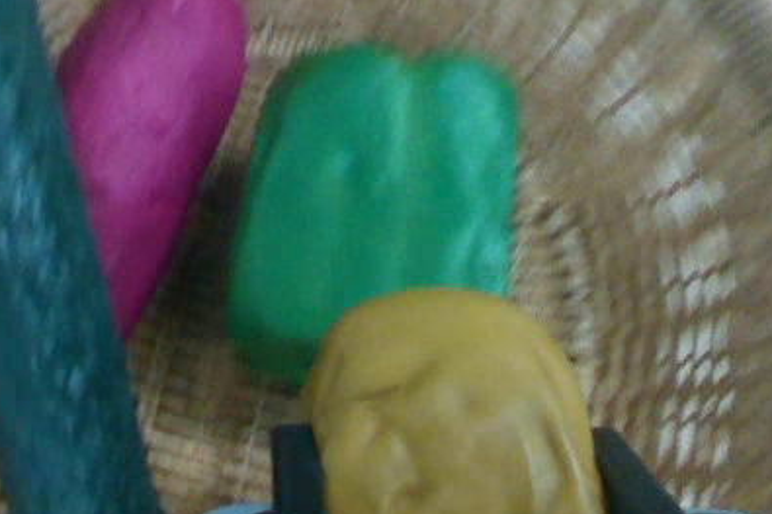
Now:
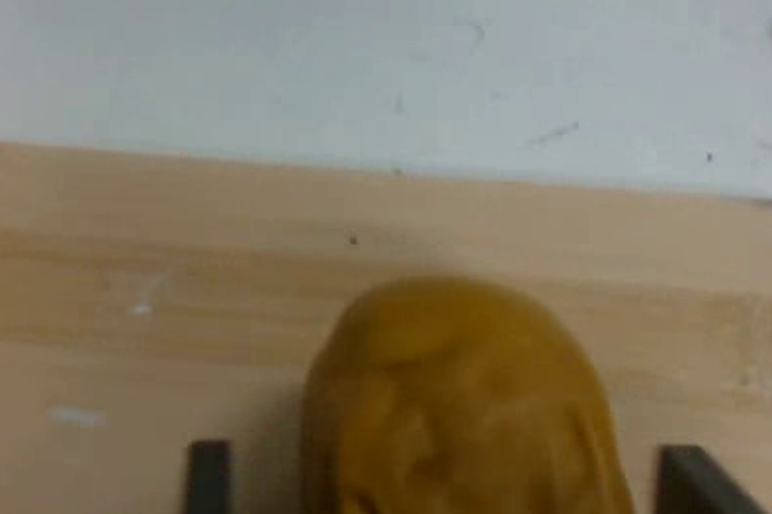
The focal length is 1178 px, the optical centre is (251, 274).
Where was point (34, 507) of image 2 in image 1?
out of view
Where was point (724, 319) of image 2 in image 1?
out of view
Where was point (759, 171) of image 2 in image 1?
out of view
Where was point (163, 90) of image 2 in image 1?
out of view
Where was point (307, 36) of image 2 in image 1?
out of view
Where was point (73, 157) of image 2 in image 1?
out of view
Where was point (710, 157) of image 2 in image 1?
out of view
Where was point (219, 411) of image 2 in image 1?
out of view
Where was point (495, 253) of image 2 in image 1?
out of view
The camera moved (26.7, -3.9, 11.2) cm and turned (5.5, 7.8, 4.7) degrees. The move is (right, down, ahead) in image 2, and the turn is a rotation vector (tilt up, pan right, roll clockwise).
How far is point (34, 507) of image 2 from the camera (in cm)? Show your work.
Same point in image 1: out of view, so can't triangulate
Estimated depth: about 22.2 cm
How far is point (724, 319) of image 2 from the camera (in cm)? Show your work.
Same point in image 1: out of view, so can't triangulate
Estimated depth: about 23.6 cm
